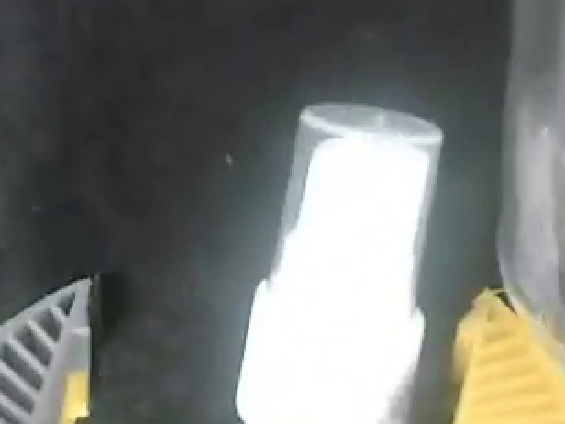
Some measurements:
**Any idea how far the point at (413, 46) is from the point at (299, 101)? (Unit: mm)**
16 millimetres

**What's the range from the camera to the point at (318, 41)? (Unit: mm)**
105 millimetres

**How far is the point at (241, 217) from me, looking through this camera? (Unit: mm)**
114 millimetres

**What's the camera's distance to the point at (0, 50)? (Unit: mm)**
100 millimetres

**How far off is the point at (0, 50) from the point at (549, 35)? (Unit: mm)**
68 millimetres

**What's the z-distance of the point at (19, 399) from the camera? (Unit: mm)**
104 millimetres

